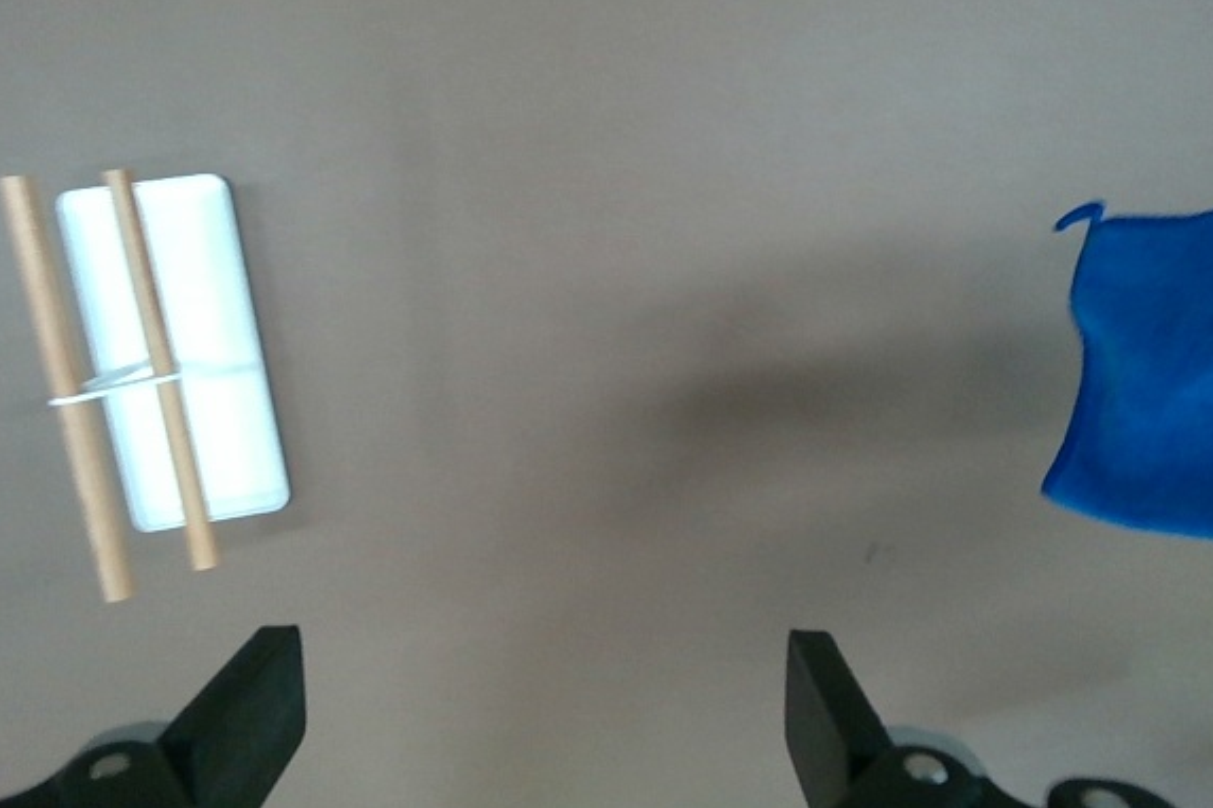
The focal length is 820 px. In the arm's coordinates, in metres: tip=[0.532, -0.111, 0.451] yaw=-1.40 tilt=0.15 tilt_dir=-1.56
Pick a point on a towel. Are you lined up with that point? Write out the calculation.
Towel: at (1180, 280)
Spot straight below the gripper: (491, 387)
Gap right in the picture ≈ 0.315 m
Gap up in the picture ≈ 0.072 m
Picture right, in the arm's axes = (cos(yaw), sin(yaw)) = (cos(-1.40), sin(-1.40)) = (0.170, -0.985)
Picture up, in the arm's axes = (-sin(yaw), cos(yaw)) = (0.985, 0.170)
Move = gap right × picture right + gap up × picture up = 0.315 × (0.170, -0.985) + 0.072 × (0.985, 0.170) = (0.124, -0.298) m
Goal = tip + move = (0.532, -0.111) + (0.124, -0.298) = (0.656, -0.409) m
Distance to move = √(0.124² + (-0.298)²) = 0.323 m
Lined up (within 0.02 m)? 0.323 ≥ 0.02, so no
